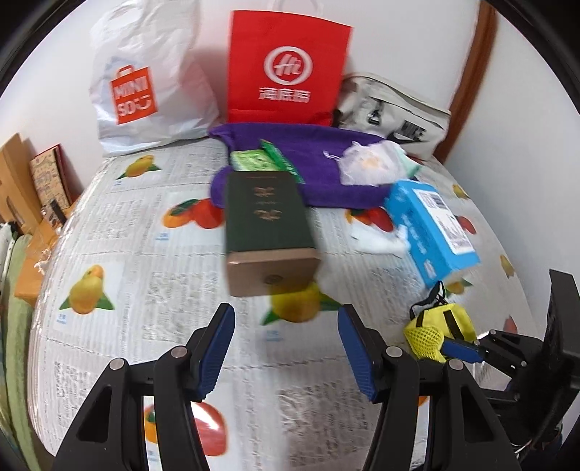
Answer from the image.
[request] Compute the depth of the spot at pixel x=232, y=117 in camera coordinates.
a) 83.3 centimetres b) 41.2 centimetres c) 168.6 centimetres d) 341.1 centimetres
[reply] b
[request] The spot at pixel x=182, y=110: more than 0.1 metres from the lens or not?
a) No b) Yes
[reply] b
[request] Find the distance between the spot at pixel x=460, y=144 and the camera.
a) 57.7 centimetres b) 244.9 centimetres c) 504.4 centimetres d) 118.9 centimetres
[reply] a
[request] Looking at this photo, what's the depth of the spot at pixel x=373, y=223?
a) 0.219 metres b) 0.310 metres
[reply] b
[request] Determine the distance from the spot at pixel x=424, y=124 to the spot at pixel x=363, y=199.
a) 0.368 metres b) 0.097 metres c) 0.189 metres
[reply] a
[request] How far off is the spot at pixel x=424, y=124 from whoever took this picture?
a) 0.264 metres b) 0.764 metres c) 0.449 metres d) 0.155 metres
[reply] c
